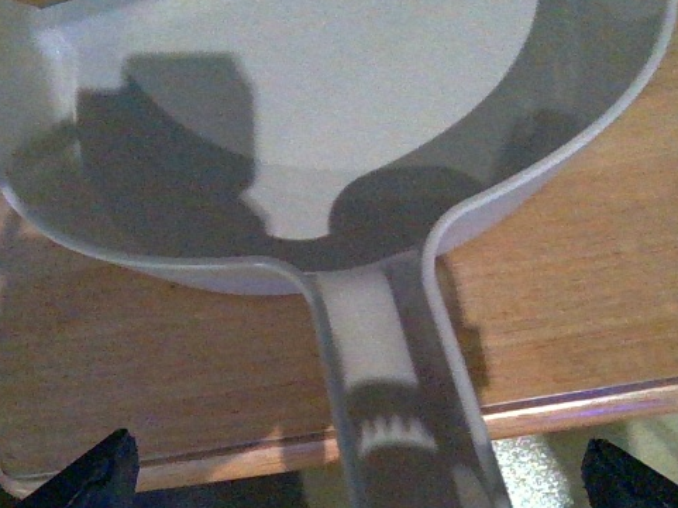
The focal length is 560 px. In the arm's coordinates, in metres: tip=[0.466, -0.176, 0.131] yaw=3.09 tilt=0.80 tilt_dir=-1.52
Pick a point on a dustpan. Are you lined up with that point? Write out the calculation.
Dustpan: pixel (282, 116)
Spot straight below the gripper: (358, 460)
Error right in the image ~ -0.029 m
Error up in the image ~ 0.134 m
Image right, in the arm's axes = (cos(yaw), sin(yaw)) = (cos(3.09), sin(3.09)) = (-0.999, 0.052)
Image up, in the arm's axes = (-sin(yaw), cos(yaw)) = (-0.052, -0.999)
Move = error right * image right + error up * image up = -0.029 * (-0.999, 0.052) + 0.134 * (-0.052, -0.999) = (0.022, -0.135) m
Target = tip + move = (0.466, -0.176) + (0.022, -0.135) = (0.488, -0.311) m
Length of the move = sqrt(0.022**2 + (-0.135)**2) = 0.137 m
Lined up (within 0.02 m)? 0.137 >= 0.02, so no
